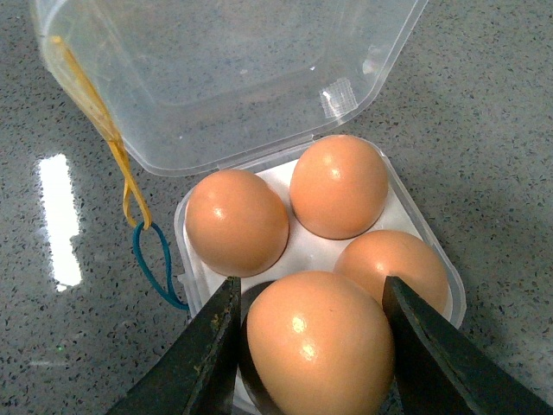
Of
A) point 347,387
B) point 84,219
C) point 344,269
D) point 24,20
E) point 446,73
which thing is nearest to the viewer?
point 347,387

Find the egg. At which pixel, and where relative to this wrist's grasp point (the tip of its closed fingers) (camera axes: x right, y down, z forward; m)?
[320, 341], offset (0.002, 0.007, -0.023)

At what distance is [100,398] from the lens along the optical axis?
153 mm

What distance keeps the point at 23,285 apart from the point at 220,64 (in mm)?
185

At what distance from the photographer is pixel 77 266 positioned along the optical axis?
0.18 meters

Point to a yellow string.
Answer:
[113,142]

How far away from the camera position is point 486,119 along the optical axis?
0.22m

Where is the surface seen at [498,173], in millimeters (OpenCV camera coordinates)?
(128, -22, 197)

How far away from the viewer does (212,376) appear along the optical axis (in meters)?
0.07

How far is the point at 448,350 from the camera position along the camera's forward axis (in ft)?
0.23

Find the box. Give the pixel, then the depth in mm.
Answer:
(193, 281), 142 mm

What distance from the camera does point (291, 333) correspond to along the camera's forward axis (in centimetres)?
8.0

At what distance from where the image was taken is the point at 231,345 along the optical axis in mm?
84

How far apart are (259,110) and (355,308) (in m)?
0.18

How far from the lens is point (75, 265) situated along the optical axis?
7.19 inches

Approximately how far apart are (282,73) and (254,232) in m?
0.16

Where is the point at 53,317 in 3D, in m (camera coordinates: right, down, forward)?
(-0.112, 0.053, 0.171)

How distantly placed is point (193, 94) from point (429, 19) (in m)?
0.19

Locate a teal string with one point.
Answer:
(137, 245)

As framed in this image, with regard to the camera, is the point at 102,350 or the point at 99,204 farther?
the point at 99,204
